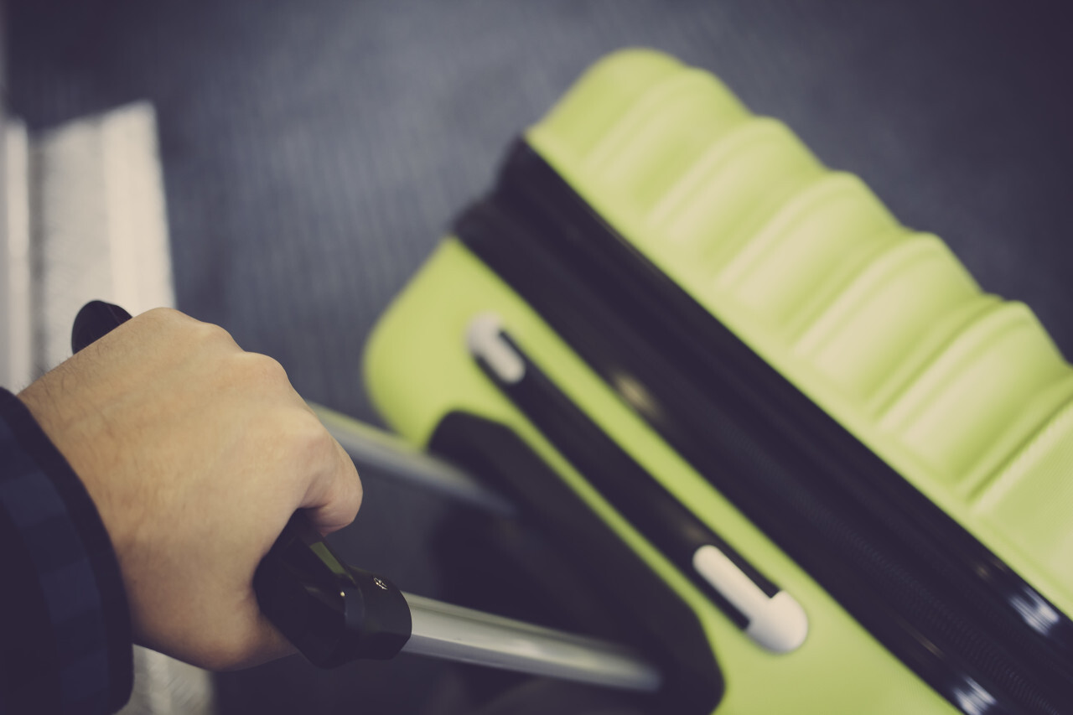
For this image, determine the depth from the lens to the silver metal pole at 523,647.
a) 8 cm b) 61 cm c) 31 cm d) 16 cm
c
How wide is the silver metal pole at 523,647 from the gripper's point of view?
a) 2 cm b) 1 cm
a
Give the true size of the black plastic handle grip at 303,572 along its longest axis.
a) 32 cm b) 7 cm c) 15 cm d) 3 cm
c
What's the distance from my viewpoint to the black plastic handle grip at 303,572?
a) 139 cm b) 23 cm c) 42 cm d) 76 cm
b
